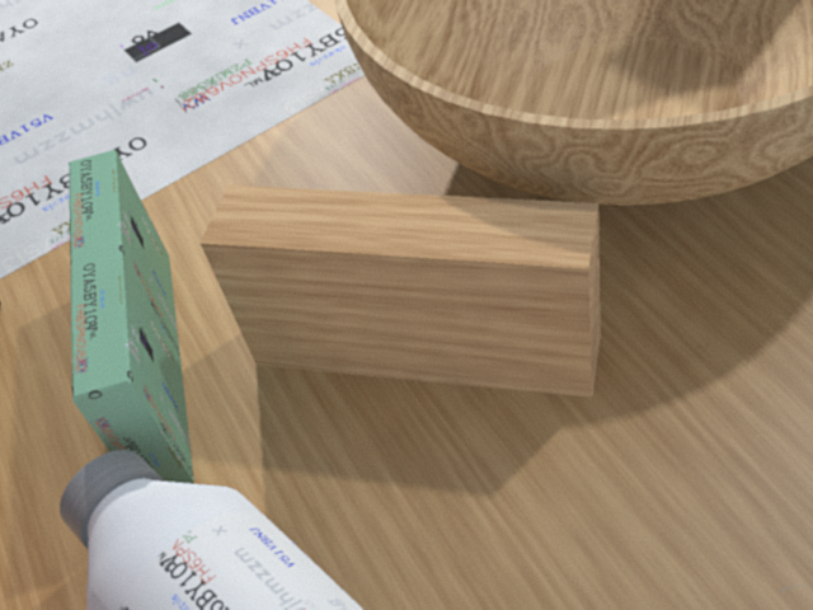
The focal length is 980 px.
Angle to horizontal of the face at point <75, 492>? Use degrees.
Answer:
28°
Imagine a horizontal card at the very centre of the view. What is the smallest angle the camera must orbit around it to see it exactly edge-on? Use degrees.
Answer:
49°
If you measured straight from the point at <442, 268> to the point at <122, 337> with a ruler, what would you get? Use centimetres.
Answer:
10 cm
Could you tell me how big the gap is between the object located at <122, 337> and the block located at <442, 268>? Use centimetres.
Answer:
3 cm
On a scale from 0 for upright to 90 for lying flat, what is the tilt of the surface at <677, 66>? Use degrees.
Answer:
90°
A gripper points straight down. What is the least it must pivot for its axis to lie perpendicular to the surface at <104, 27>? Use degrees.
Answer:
0°
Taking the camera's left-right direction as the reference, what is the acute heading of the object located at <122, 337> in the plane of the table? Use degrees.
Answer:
76°
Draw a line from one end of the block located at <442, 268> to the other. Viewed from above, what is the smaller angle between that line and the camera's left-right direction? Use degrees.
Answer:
13°
